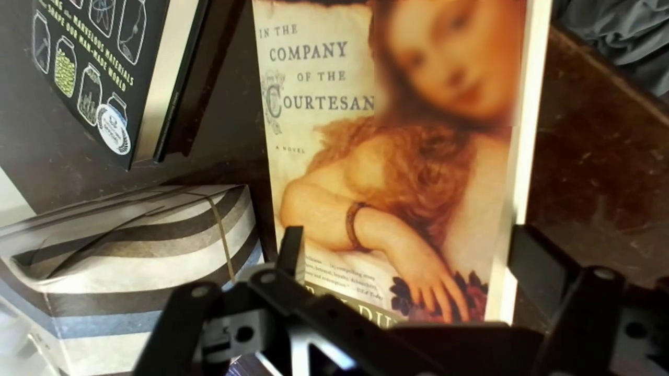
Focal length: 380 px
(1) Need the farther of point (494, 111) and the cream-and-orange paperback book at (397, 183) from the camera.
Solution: cream-and-orange paperback book at (397, 183)
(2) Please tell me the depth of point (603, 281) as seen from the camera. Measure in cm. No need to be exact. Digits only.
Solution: 11
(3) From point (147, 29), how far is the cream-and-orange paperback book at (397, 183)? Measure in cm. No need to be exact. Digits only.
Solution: 18
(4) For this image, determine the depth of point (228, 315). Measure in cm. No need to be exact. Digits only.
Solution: 11
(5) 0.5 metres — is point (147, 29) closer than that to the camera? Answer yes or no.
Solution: yes
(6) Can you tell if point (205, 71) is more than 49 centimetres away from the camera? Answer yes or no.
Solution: no
